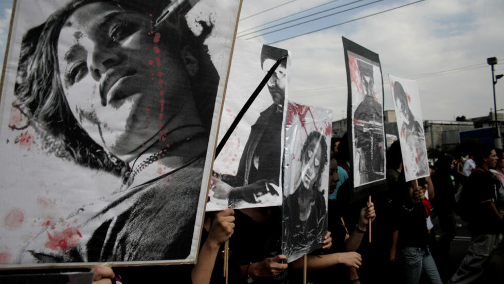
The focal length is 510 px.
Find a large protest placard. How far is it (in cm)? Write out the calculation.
Location: (252, 131)
Edge pixels: (241, 206), (262, 44)
Span in the image = √((262 − 241)² + (206 − 44)²) = 163 px
Real span ≈ 73.4 cm
Depth = focal length × real span / span in the image = 510 × 73.4 / 163 = 229.7 cm
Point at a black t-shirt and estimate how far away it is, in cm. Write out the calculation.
Location: (478, 200)
Edge pixels: (480, 168), (483, 233)
Span in the image = √((483 − 480)² + (233 − 168)²) = 65 px
Real span ≈ 49.8 cm
Depth = focal length × real span / span in the image = 510 × 49.8 / 65 = 390.7 cm
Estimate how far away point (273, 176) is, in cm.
233.5
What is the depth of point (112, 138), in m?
1.52
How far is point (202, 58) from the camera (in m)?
1.65
